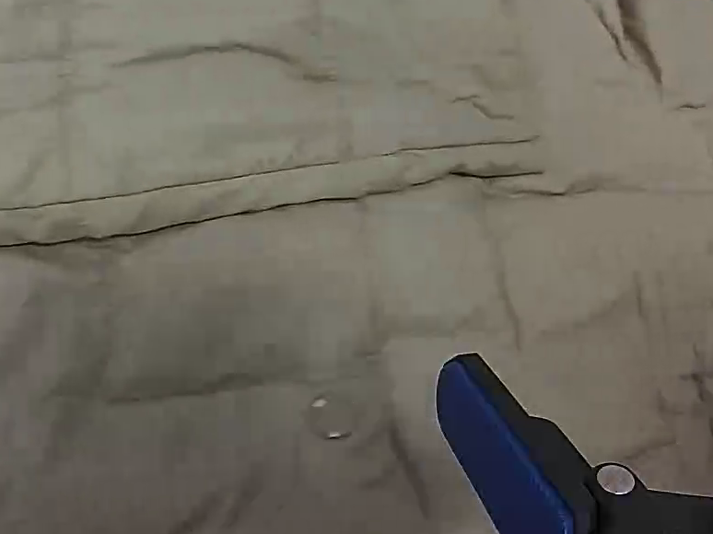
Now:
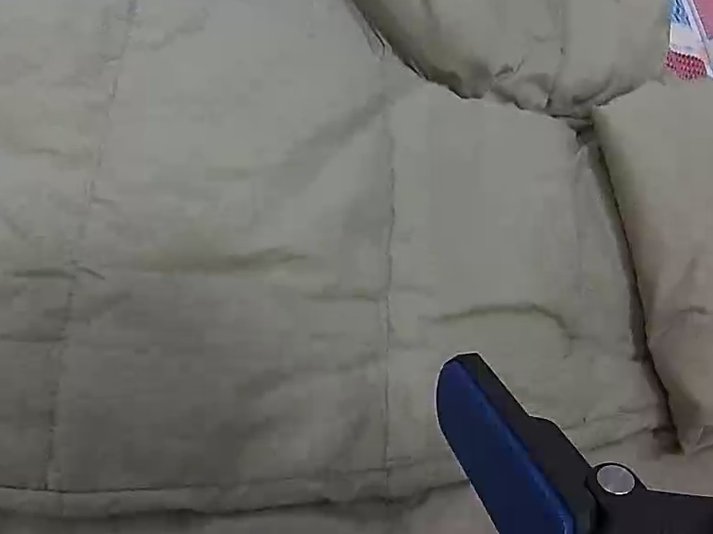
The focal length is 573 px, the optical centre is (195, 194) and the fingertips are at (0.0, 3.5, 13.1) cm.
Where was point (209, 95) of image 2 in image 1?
out of view
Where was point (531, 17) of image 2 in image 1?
out of view
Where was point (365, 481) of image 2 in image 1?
[54, 216]
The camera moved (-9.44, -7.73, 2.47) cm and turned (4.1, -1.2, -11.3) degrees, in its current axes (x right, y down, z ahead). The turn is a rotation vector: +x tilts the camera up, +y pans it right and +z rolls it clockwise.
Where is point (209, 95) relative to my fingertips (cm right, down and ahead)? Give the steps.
Same point in image 1: out of view, so can't triangulate
Depth ~ 18.7 cm
Right of the camera = (x - centre x) * depth / focal length = (209 - 195) * 18.7 / 573 = 0.5 cm
Down from the camera = (y - centre y) * depth / focal length = (95 - 194) * 18.7 / 573 = -3.2 cm
From the fingertips = (right, down, depth) - fingertips = (0.5, -3.2, 18.7) - (0.0, 3.5, 13.1) = (0.5, -6.7, 5.6) cm
Would closing now pinch that exact spot? no
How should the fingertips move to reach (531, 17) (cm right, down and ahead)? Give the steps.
Same point in image 1: out of view, so can't triangulate
Depth ~ 22.8 cm
Right of the camera ~ 15.9 cm
Down from the camera ~ -8.4 cm
From the fingertips = (right, down, depth) - fingertips = (15.9, -8.4, 22.8) - (0.0, 3.5, 13.1) = (15.9, -11.9, 9.7) cm
Would closing now pinch that exact spot? no
